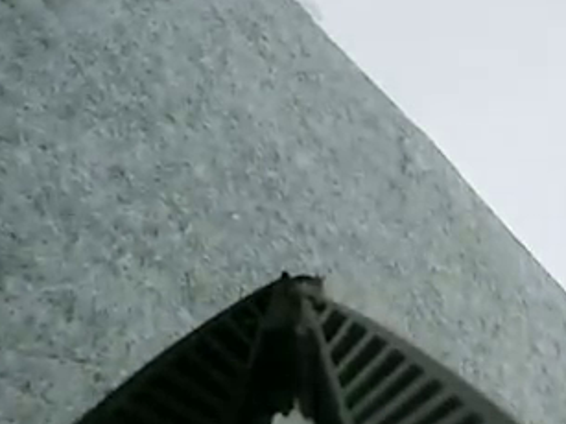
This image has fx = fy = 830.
the spot at pixel (211, 23) z distance from camera ... 380mm
the spot at pixel (478, 185) distance to camera ... 510mm
straight-line distance the spot at pixel (439, 286) to the spot at pixel (478, 185) ... 118mm
